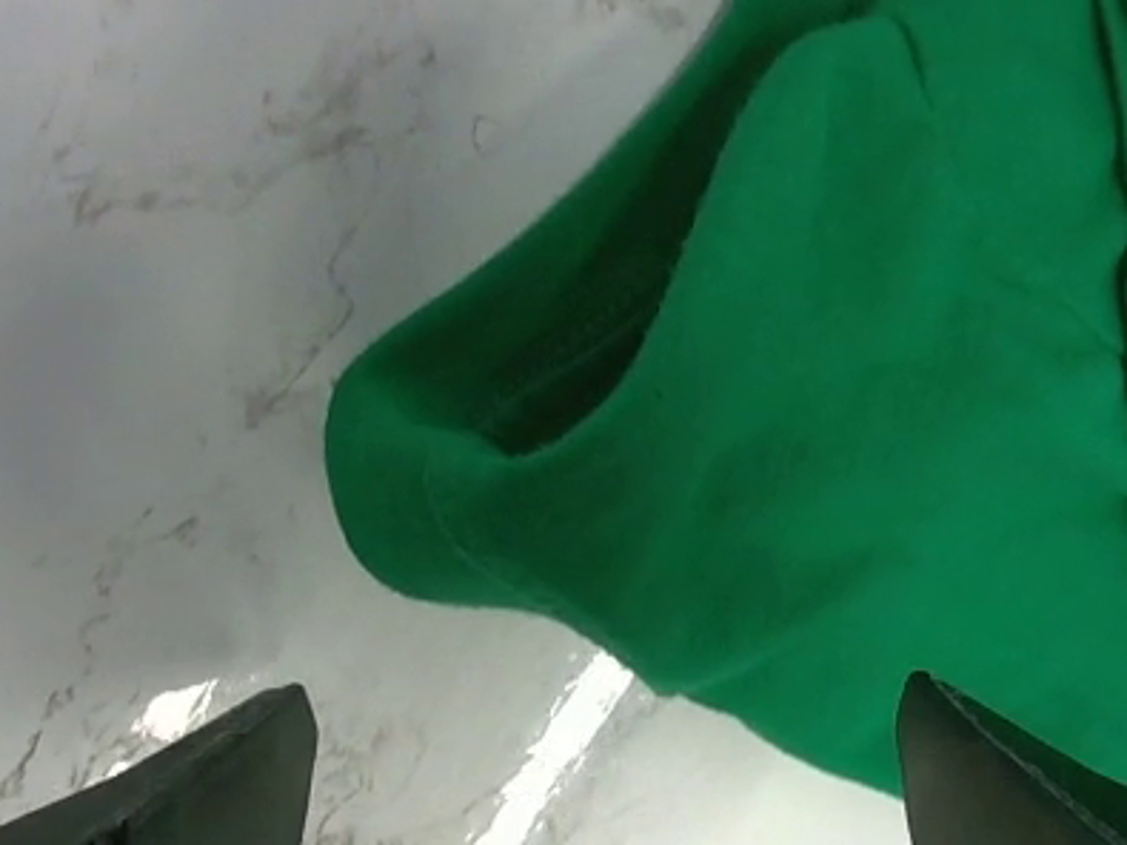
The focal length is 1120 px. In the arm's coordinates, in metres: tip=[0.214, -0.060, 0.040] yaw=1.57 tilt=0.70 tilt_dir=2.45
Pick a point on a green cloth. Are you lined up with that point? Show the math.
Green cloth: at (1017, 329)
Going straight down, the gripper lands at: (502, 627)
Offset right in the picture ≈ 0.090 m
Offset up in the picture ≈ 0.042 m
Picture right, in the arm's axes = (cos(yaw), sin(yaw)) = (cos(1.57), sin(1.57)) = (0.001, 1.000)
Picture up, in the arm's axes = (-sin(yaw), cos(yaw)) = (-1.000, 0.001)
Move = offset right * picture right + offset up * picture up = 0.090 * (0.001, 1.000) + 0.042 * (-1.000, 0.001) = (-0.042, 0.090) m
New position = tip + move = (0.214, -0.060) + (-0.042, 0.090) = (0.172, 0.030) m
Length of the move = sqrt((-0.042)^2 + 0.090^2) = 0.099 m
Lined up (within 0.02 m)? 0.099 >= 0.02, so no
